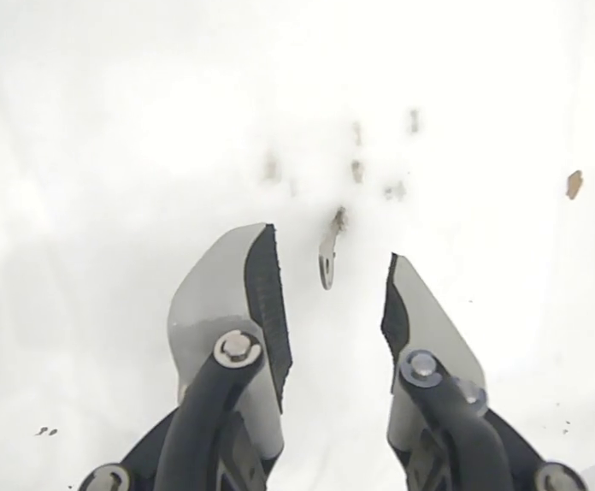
Say the depth of the point at x=484, y=330. Use millimetres. Roughly is fine. Answer in a sentence.
=> The depth of the point at x=484, y=330 is 199 millimetres.
Depth to the ungripped key at x=330, y=241, please. Use millimetres. Roughly is fine. Answer in a sentence.
=> The z-distance from the camera to the ungripped key at x=330, y=241 is 158 millimetres.
Which has the lower depth value, the point at x=482, y=163 or the point at x=478, y=4? Answer in a sentence.
=> Out of the point at x=482, y=163 and the point at x=478, y=4, closest to the camera is the point at x=478, y=4.
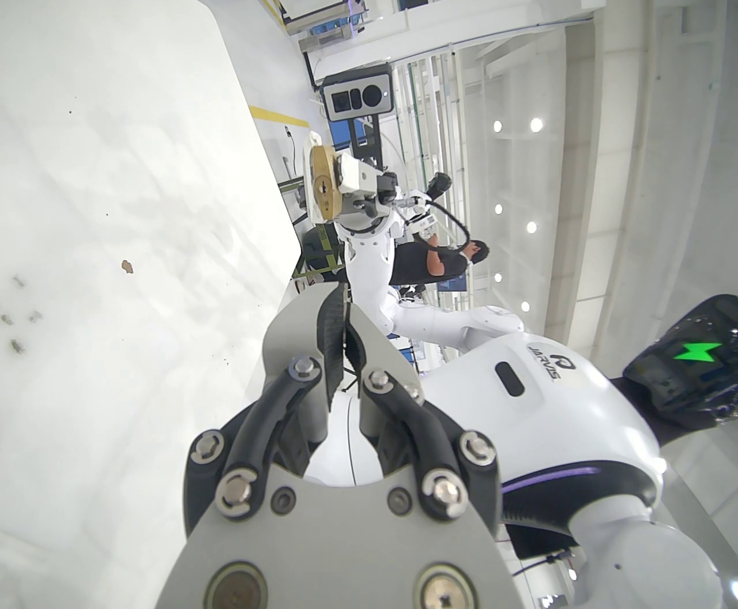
Say the depth of the keyhole at x=324, y=186. Use millimetres. Roughly is fine. Answer in a sentence.
=> The depth of the keyhole at x=324, y=186 is 178 millimetres.
Depth to the point at x=443, y=440, please. Use millimetres. Roughly is fine. Answer in a sentence.
=> The z-distance from the camera to the point at x=443, y=440 is 72 millimetres.
Which has the lower depth value, the point at x=196, y=382 or the point at x=332, y=111? Answer in a sentence.
=> Out of the point at x=196, y=382 and the point at x=332, y=111, closest to the camera is the point at x=332, y=111.
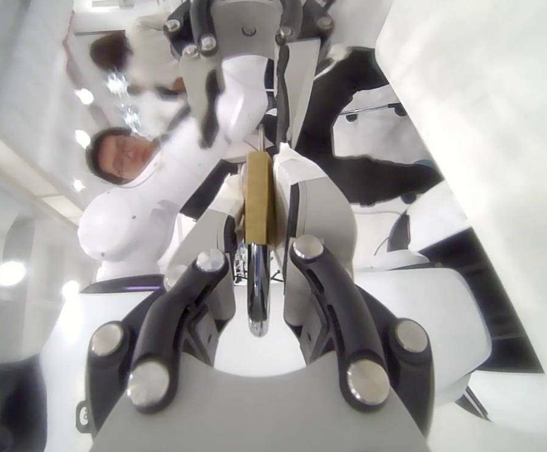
Say the depth of the lock at x=257, y=207. Use millimetres. Roughly is fine. Answer in a sentence.
=> The depth of the lock at x=257, y=207 is 109 millimetres.
Depth to the point at x=294, y=229, please. Use millimetres. Roughly is fine. Answer in a sentence.
=> The z-distance from the camera to the point at x=294, y=229 is 101 millimetres.
Which has the lower depth value, the point at x=21, y=169 or the point at x=74, y=331? Answer in a sentence.
=> Out of the point at x=21, y=169 and the point at x=74, y=331, closest to the camera is the point at x=74, y=331.
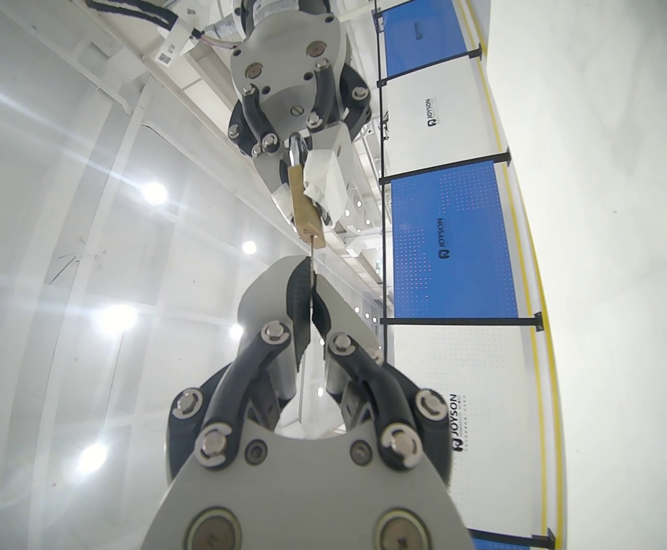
Say the depth of the brass padlock at x=304, y=205. Use millimetres. Roughly is fine. Answer in a sentence.
=> The depth of the brass padlock at x=304, y=205 is 130 millimetres.
Depth to the point at x=185, y=64, please. Use millimetres. Roughly is fine. Answer in a sentence.
=> The z-distance from the camera to the point at x=185, y=64 is 4705 millimetres.
Which has the lower depth value, the point at x=125, y=232 or the point at x=486, y=105? Answer in a sentence.
=> Out of the point at x=125, y=232 and the point at x=486, y=105, closest to the camera is the point at x=486, y=105.
